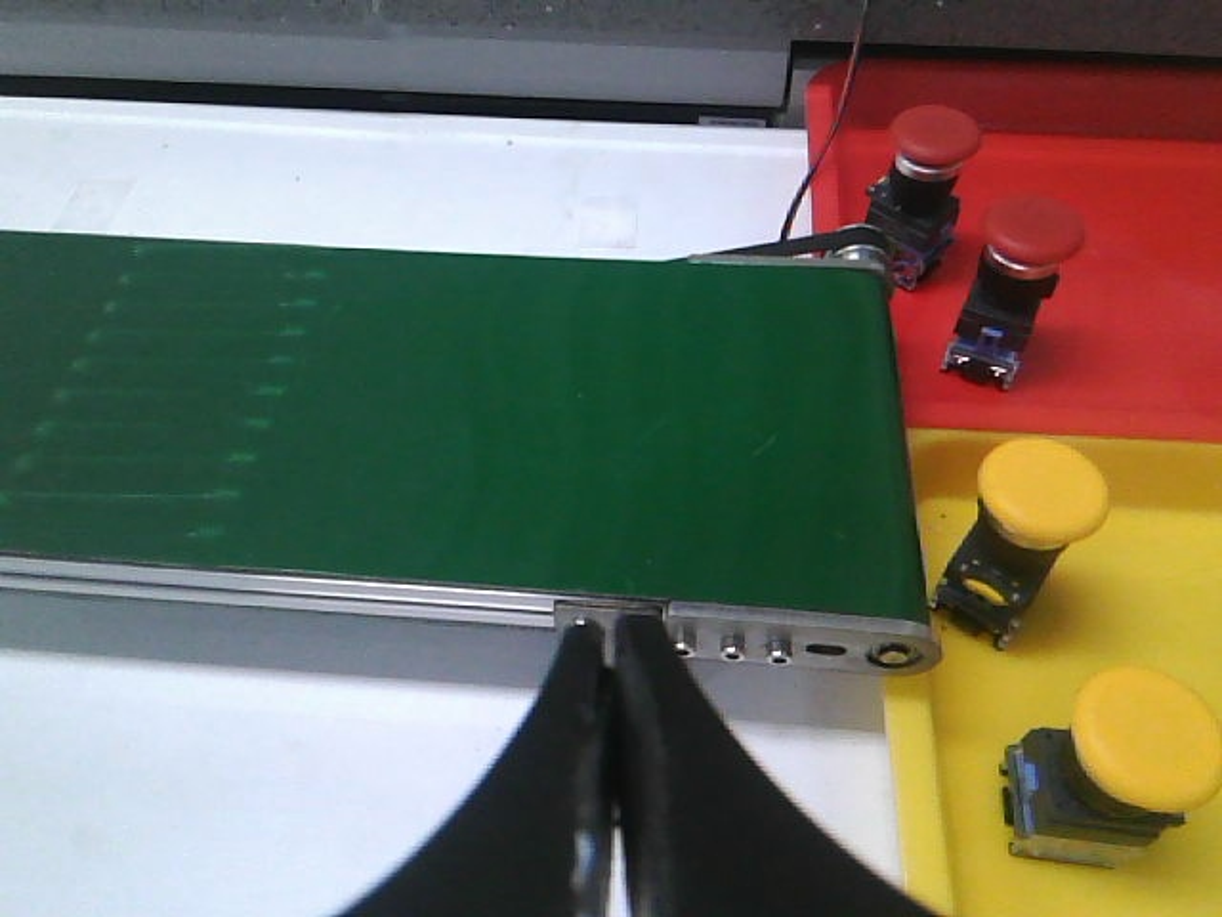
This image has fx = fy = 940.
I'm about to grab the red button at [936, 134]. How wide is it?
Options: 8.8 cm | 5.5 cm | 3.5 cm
3.5 cm

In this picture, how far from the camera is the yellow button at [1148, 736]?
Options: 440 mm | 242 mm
242 mm

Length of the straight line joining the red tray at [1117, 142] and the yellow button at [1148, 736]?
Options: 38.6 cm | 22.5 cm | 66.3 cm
38.6 cm

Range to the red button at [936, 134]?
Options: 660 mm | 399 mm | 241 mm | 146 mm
399 mm

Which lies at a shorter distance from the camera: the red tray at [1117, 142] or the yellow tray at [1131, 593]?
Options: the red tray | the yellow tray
the yellow tray

